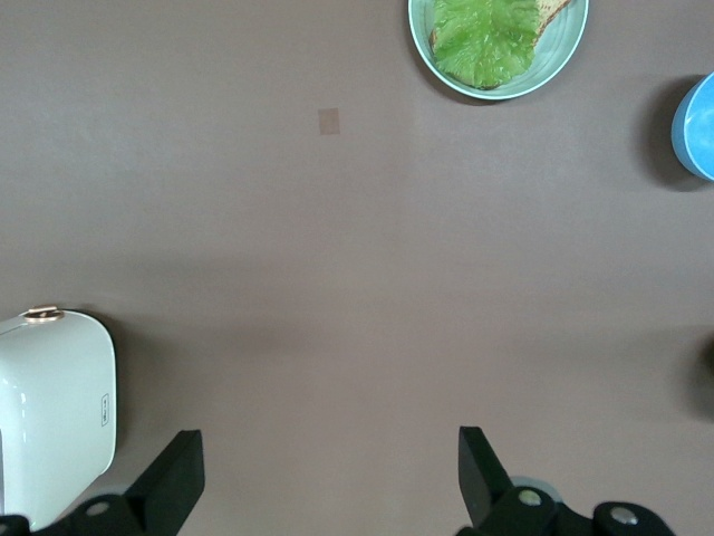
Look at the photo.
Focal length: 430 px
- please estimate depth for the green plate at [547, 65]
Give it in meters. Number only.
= 0.494
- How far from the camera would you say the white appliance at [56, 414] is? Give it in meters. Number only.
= 0.460
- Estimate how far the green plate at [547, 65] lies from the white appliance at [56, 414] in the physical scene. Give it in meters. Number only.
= 0.669
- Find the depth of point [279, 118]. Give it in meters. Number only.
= 0.519
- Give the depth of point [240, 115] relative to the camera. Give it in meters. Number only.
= 0.518
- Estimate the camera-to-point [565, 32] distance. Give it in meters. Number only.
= 0.489
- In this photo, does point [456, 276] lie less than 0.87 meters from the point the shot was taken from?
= yes
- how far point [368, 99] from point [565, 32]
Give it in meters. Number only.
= 0.235
